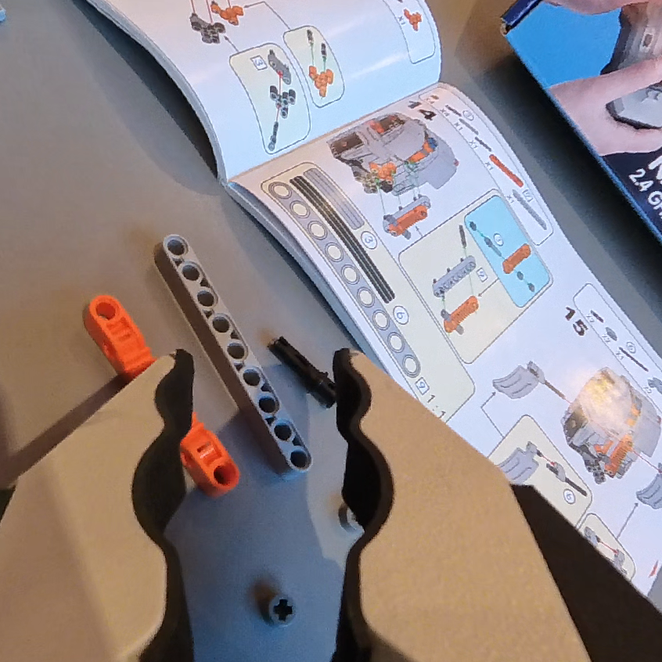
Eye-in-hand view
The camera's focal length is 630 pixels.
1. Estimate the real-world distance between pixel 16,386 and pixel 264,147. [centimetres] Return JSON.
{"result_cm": 10.8}
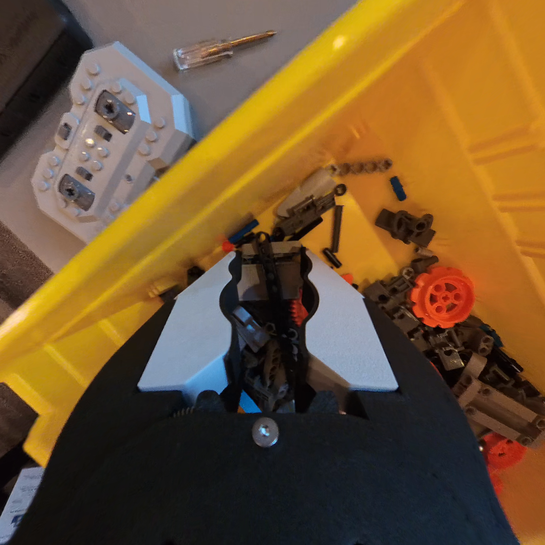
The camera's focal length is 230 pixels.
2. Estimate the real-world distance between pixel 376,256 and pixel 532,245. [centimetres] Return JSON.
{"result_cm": 7.2}
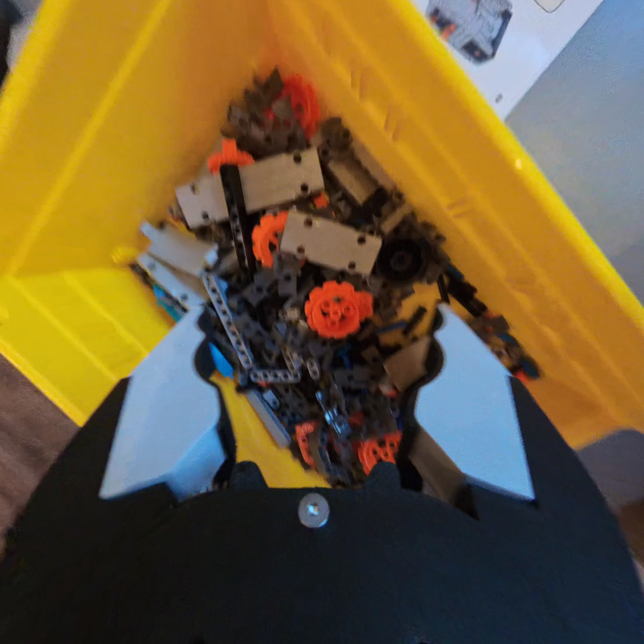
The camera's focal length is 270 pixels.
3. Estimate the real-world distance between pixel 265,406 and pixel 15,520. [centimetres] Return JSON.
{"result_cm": 237.2}
